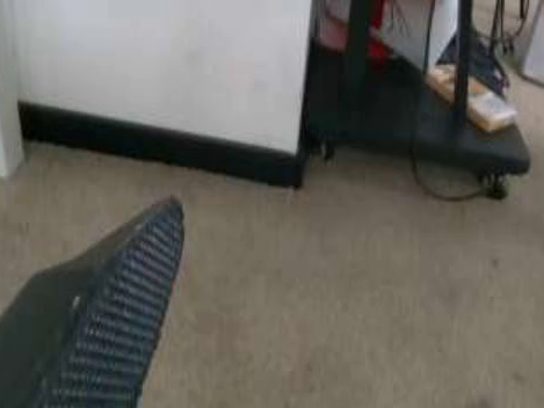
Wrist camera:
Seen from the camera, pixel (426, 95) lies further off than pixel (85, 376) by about 98.0 cm.
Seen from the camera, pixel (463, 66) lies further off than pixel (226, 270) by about 14.8 cm.
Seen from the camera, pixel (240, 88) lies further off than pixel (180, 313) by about 14.5 cm.
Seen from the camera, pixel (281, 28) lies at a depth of 84.5 cm.
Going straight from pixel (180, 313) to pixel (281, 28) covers 33.9 cm.
